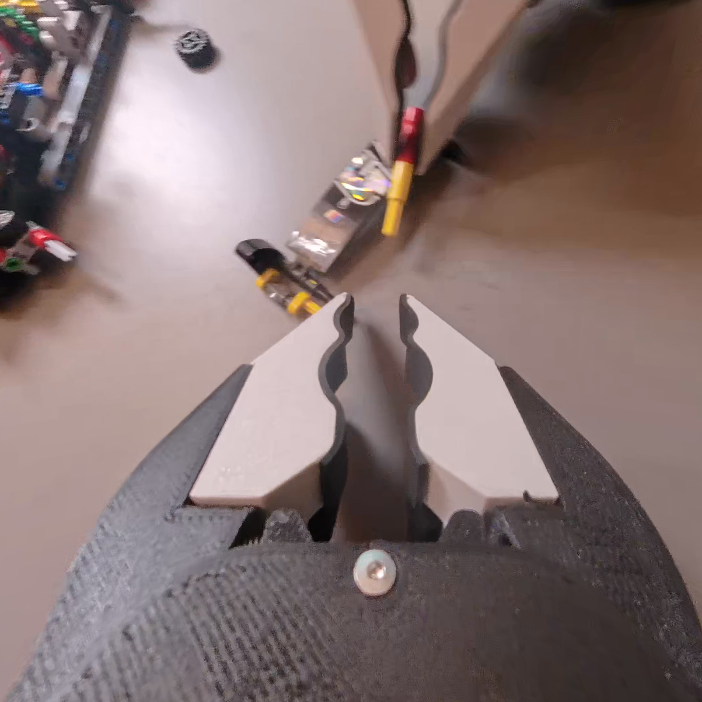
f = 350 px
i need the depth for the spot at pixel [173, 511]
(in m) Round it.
0.07 m from the camera.
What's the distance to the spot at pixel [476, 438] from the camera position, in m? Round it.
0.07 m.
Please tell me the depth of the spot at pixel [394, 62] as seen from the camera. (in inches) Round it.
It's roughly 5 in from the lens.
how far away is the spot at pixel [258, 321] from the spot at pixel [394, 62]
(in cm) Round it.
Roughly 12 cm in a straight line.
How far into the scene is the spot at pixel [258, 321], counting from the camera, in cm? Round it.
I'd say 17 cm.
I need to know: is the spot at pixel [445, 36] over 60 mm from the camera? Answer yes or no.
Yes
